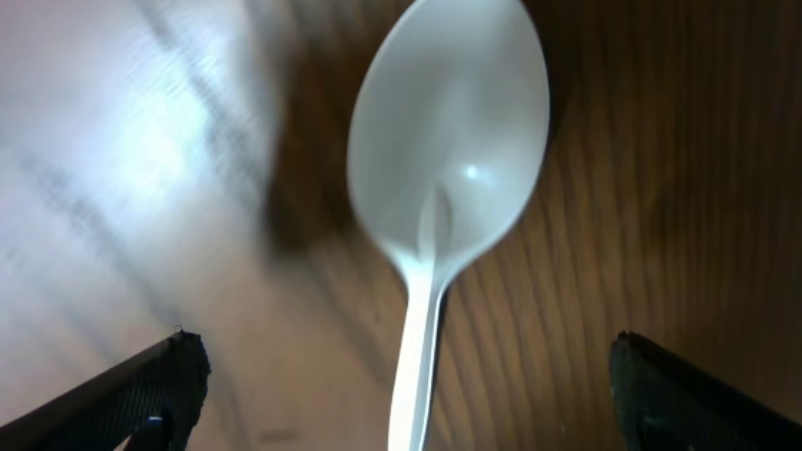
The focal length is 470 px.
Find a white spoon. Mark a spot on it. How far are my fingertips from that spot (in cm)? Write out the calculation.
Where the fingertips would meet: pixel (398, 358), depth ≈ 9.5 cm
White spoon: pixel (451, 108), depth ≈ 9.2 cm
Ahead = object depth - fingertip depth = 9.2 - 9.5 = -0.3 cm
Right of the fingertips ≈ 1.1 cm
Down from the fingertips ≈ -5.1 cm
Distance = √(ahead² + right² + down²) = √((-0.3)² + 1.1² + (-5.1)²) = 5.2 cm
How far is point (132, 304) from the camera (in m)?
0.117
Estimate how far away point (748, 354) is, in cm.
13.7
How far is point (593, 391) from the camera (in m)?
0.142
